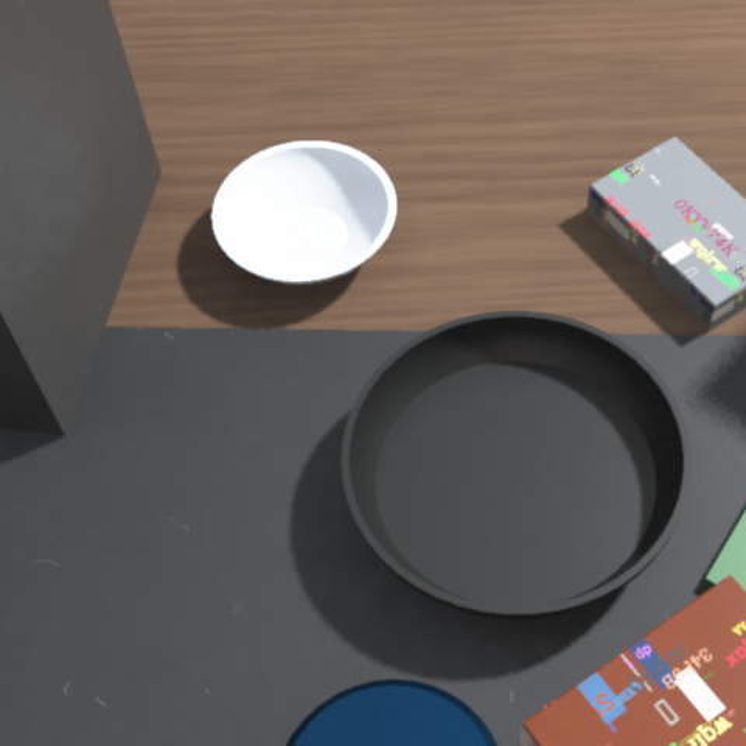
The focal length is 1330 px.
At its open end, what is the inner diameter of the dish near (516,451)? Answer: 140 mm
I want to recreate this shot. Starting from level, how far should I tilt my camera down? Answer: 56°
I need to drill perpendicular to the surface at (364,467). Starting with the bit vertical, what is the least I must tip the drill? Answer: 59°
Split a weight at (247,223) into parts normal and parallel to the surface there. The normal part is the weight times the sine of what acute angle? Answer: 51°
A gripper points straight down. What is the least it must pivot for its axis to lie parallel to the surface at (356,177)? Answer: 42°
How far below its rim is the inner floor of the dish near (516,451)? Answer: 22 mm
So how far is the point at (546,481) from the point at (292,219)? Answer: 195 mm
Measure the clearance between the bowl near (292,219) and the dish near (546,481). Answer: 54 mm
